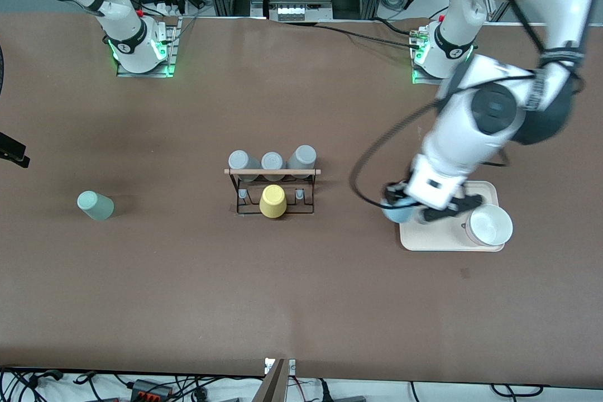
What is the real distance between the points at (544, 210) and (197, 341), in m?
1.094
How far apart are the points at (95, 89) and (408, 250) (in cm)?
115.9
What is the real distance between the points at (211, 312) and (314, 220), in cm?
39.7
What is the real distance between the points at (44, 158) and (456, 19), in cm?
133.6
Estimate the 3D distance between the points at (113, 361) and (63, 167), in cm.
61.9
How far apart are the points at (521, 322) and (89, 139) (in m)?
1.409
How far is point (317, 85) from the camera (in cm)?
124.3
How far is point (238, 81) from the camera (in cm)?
125.8
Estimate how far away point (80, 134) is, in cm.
119.5
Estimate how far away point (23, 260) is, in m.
1.060
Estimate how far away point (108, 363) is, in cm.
96.7
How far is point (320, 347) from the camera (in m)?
0.984
